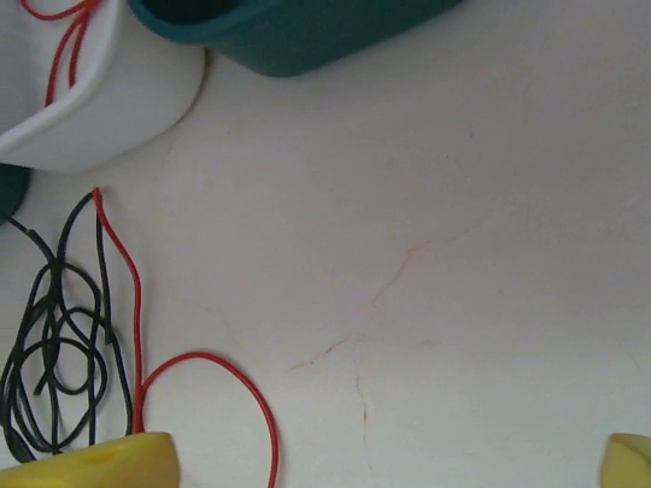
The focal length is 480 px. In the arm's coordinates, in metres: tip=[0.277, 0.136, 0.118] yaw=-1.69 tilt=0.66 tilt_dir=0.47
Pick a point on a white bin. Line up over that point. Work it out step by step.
White bin: at (138, 83)
Going straight down, the gripper lands at: (493, 389)
Offset right in the picture ~ -0.158 m
Offset up in the picture ~ 0.140 m
Picture right, in the arm's axes = (cos(yaw), sin(yaw)) = (cos(-1.69), sin(-1.69)) = (-0.119, -0.993)
Picture up, in the arm's axes = (-sin(yaw), cos(yaw)) = (0.993, -0.119)
Move = offset right * picture right + offset up * picture up = -0.158 * (-0.119, -0.993) + 0.140 * (0.993, -0.119) = (0.158, 0.140) m
New position = tip + move = (0.277, 0.136) + (0.158, 0.140) = (0.435, 0.276) m
Distance to move = sqrt(0.158**2 + 0.140**2) = 0.211 m
Lined up already (within 0.02 m)? 0.211 >= 0.02, so no
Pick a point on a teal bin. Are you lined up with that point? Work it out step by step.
Teal bin: at (277, 36)
Going straight down, the gripper lands at: (493, 389)
Offset right in the picture ~ -0.073 m
Offset up in the picture ~ 0.139 m
Picture right, in the arm's axes = (cos(yaw), sin(yaw)) = (cos(-1.69), sin(-1.69)) = (-0.119, -0.993)
Picture up, in the arm's axes = (-sin(yaw), cos(yaw)) = (0.993, -0.119)
Move = offset right * picture right + offset up * picture up = -0.073 * (-0.119, -0.993) + 0.139 * (0.993, -0.119) = (0.147, 0.056) m
New position = tip + move = (0.277, 0.136) + (0.147, 0.056) = (0.424, 0.192) m
Distance to move = sqrt(0.147**2 + 0.056**2) = 0.157 m
Lined up (within 0.02 m)? 0.157 >= 0.02, so no
